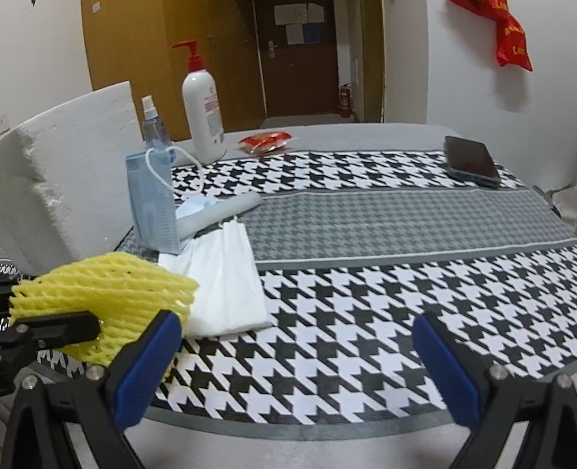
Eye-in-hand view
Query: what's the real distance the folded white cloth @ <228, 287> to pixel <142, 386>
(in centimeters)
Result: about 12.3 cm
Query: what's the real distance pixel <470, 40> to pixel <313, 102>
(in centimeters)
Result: about 291.2 cm
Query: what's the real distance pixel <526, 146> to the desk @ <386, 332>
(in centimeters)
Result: about 171.8 cm
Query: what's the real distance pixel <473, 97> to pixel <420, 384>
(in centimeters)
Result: about 145.5 cm
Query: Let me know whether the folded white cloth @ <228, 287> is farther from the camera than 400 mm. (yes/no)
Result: no
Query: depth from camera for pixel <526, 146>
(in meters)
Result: about 1.104 m
